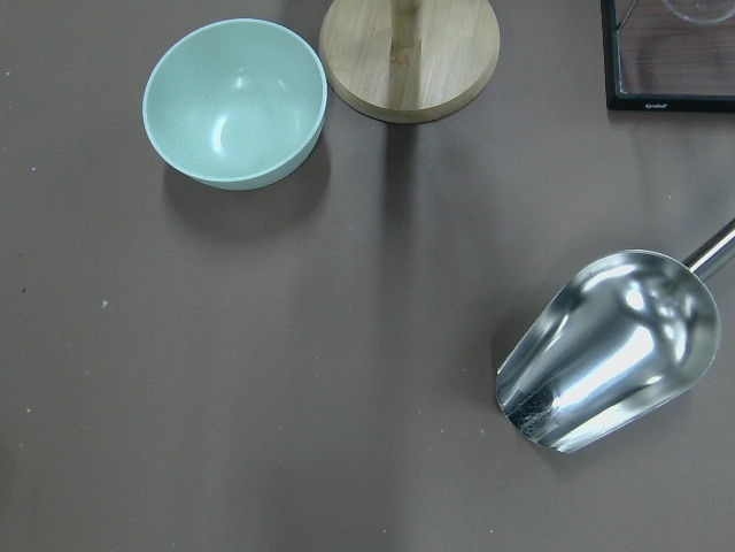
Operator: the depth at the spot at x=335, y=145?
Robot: Close to 16.9 inches.
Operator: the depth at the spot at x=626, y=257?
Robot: Close to 13.7 inches.
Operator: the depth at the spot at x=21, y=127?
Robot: Close to 17.8 inches.
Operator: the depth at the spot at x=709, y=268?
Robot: Close to 13.4 inches.
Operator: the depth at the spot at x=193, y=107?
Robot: Close to 16.5 inches.
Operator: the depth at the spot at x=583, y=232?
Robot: Close to 15.7 inches.
